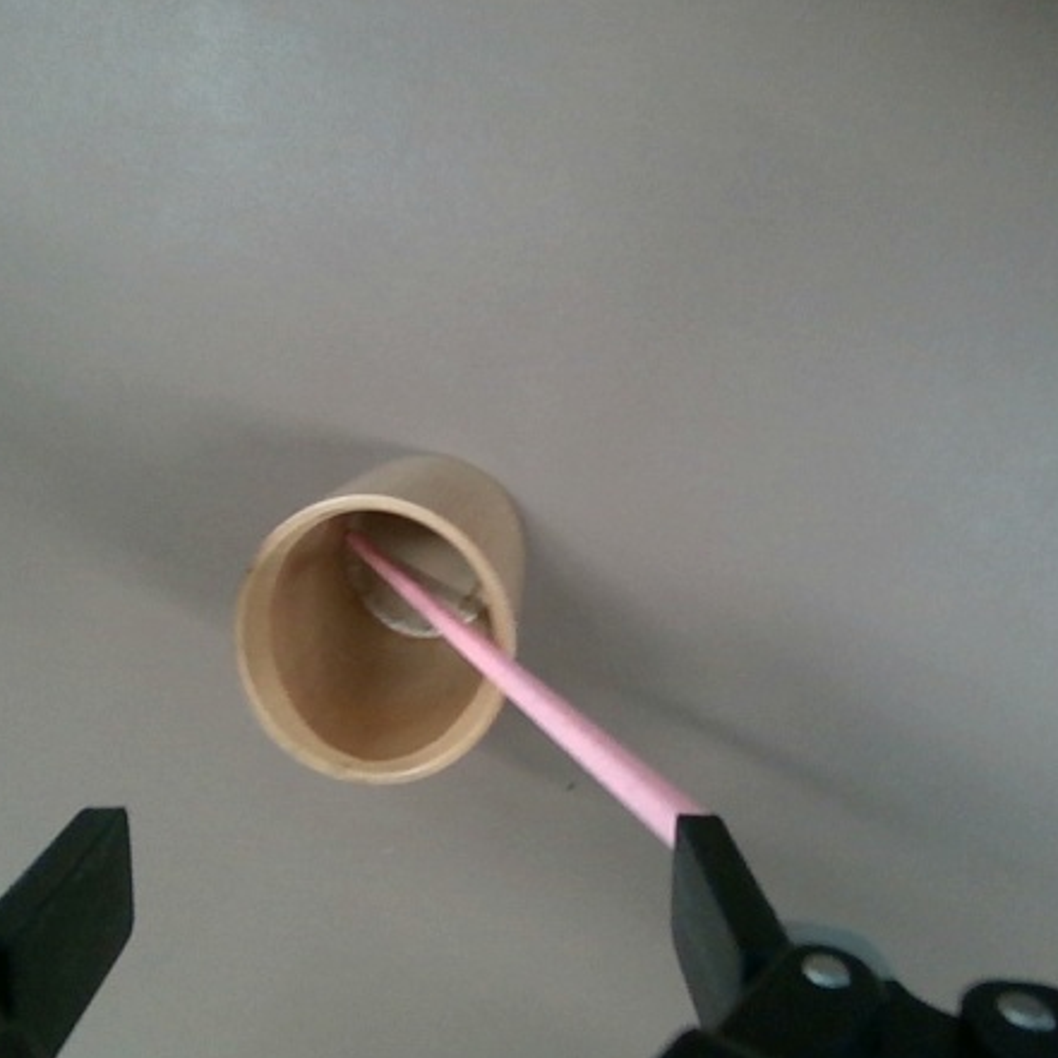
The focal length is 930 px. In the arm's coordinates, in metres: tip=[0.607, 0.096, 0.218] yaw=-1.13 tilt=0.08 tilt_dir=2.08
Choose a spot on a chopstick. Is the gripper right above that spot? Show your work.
Chopstick: at (529, 696)
Spot straight below the gripper: (482, 583)
Offset right in the picture ≈ 0.020 m
Offset up in the picture ≈ 0.003 m
Picture right, in the arm's axes = (cos(yaw), sin(yaw)) = (cos(-1.13), sin(-1.13)) = (0.427, -0.904)
Picture up, in the arm's axes = (-sin(yaw), cos(yaw)) = (0.904, 0.427)
Move = offset right · picture right + offset up · picture up = 0.020 · (0.427, -0.904) + 0.003 · (0.904, 0.427) = (0.011, -0.017) m
New position = tip + move = (0.607, 0.096) + (0.011, -0.017) = (0.618, 0.079) m
Distance to move = √(0.011² + (-0.017)²) = 0.02025 m
Lined up (within 0.02 m)? 0.02025 ≥ 0.02, so no
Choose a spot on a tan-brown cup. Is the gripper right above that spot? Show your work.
Tan-brown cup: at (385, 641)
Spot straight below the gripper: (482, 583)
Offset right in the picture ≈ -0.036 m
Offset up in the picture ≈ -0.020 m
Picture right, in the arm's axes = (cos(yaw), sin(yaw)) = (cos(-1.13), sin(-1.13)) = (0.427, -0.904)
Picture up, in the arm's axes = (-sin(yaw), cos(yaw)) = (0.904, 0.427)
Move = offset right · picture right + offset up · picture up = -0.036 · (0.427, -0.904) + (-0.020) · (0.904, 0.427) = (-0.033, 0.024) m
New position = tip + move = (0.607, 0.096) + (-0.033, 0.024) = (0.574, 0.120) m
Distance to move = √((-0.033)² + 0.024²) = 0.041 m
Lined up (within 0.02 m)? 0.041 ≥ 0.02, so no
